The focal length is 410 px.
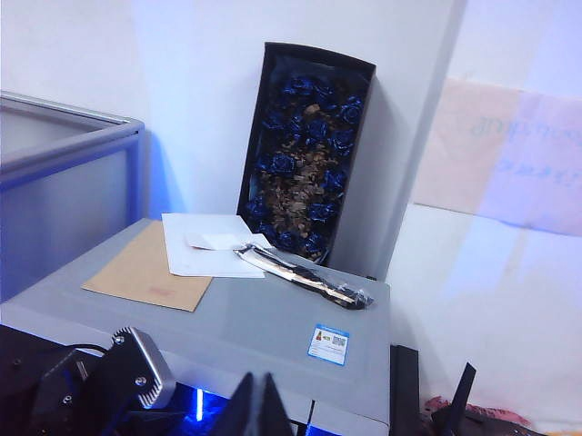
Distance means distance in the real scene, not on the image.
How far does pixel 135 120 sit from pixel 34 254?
0.39 metres

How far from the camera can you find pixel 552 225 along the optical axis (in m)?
0.70

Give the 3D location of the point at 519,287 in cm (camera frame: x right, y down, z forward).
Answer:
(40.2, 12.8, 74.8)

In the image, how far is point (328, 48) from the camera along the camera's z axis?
0.85 m

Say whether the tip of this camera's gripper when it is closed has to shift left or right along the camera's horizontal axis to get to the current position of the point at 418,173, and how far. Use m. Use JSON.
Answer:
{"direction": "right", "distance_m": 0.219}

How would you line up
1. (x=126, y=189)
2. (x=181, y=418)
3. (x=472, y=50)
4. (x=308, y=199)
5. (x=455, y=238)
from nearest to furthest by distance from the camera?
(x=181, y=418)
(x=472, y=50)
(x=455, y=238)
(x=308, y=199)
(x=126, y=189)

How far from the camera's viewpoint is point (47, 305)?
484 millimetres

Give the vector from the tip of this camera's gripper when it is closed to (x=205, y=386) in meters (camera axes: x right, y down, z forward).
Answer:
(-0.083, 0.135, 0.325)

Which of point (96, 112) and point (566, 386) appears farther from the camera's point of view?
point (96, 112)

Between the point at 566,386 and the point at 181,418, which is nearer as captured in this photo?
the point at 181,418

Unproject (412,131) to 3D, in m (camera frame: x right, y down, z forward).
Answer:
(0.243, -0.179, 0.868)

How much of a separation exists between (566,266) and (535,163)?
0.644 feet

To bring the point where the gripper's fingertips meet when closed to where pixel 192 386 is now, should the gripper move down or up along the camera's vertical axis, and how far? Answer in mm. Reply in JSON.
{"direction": "down", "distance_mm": 134}

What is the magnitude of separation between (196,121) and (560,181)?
29.08 inches

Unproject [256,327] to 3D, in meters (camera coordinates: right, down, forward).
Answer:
(-0.049, 0.139, 0.517)

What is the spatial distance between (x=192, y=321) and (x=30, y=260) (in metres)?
0.40

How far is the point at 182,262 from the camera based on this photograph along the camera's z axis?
2.010 feet

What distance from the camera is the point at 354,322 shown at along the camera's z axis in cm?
56.2

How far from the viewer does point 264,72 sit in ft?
2.65

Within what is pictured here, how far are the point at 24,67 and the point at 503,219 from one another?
1.11 meters

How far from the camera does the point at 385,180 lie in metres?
0.92

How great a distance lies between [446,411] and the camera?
692 millimetres

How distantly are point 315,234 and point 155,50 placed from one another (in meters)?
0.54

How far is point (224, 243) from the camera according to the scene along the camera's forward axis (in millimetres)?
685

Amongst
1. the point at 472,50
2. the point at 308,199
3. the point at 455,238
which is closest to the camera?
the point at 472,50

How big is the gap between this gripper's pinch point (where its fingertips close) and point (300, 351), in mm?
415

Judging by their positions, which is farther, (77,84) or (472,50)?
(77,84)
